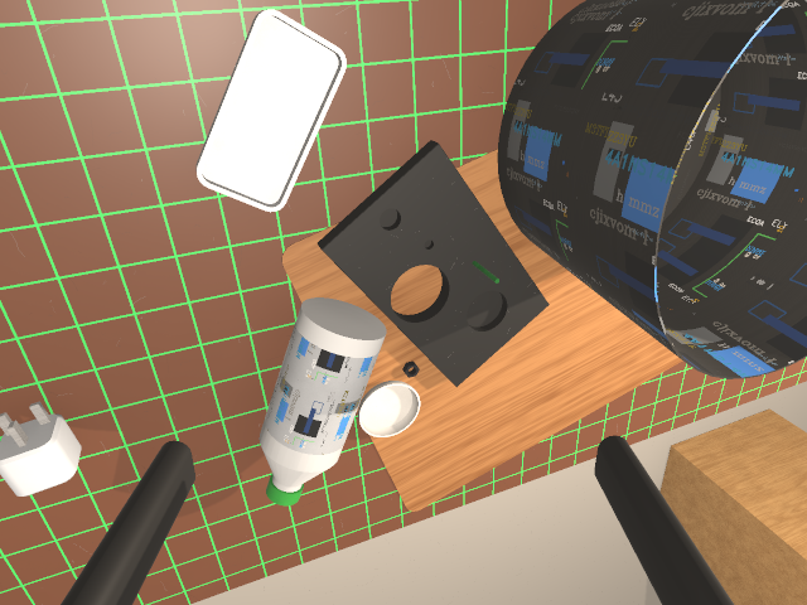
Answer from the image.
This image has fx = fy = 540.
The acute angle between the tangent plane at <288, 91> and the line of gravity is 90°.
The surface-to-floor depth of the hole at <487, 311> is 1 cm.
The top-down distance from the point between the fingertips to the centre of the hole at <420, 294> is 16 cm.
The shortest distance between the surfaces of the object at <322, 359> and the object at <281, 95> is 7 cm.
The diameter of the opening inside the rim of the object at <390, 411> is 6 cm.
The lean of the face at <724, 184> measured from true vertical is 4°.
